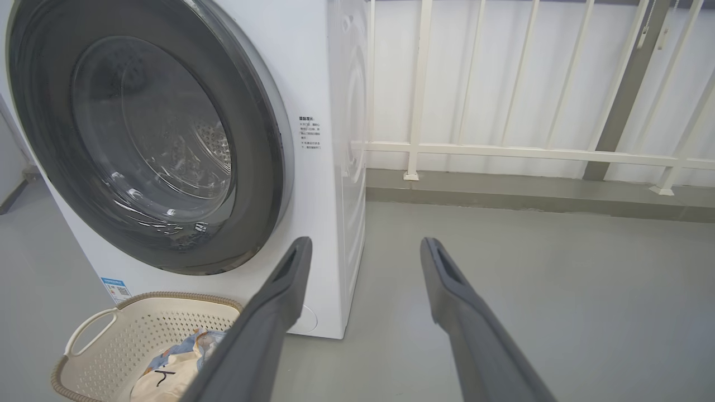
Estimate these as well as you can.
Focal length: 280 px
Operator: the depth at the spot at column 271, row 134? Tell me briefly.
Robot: Close to 347 mm.
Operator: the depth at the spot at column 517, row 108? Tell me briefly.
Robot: Close to 1067 mm.
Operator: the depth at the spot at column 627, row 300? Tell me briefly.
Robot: Close to 661 mm.
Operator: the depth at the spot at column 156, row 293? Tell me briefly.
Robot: Close to 559 mm.
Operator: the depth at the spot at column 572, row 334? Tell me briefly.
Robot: Close to 587 mm.
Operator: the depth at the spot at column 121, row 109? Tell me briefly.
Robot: Close to 448 mm.
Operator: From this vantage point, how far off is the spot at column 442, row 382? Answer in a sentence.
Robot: The depth is 509 mm.
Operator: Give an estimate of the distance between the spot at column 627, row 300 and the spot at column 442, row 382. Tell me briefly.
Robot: Close to 546 mm.
